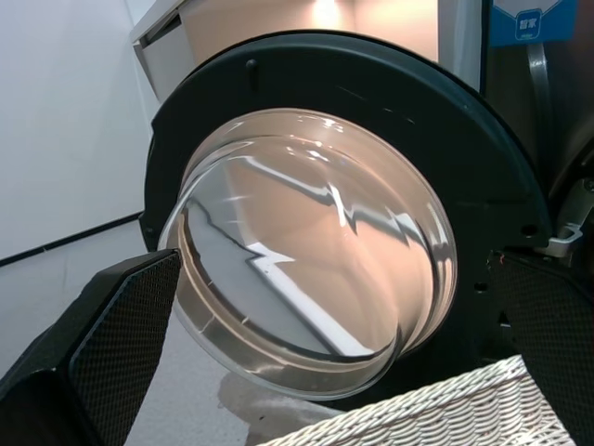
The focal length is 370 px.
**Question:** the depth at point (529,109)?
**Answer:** 27.4cm.

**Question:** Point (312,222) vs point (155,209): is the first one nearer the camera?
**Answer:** yes

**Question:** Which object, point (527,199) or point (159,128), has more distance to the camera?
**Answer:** I think point (159,128).

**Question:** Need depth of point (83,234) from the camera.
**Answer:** Somewhere near 158.7cm.

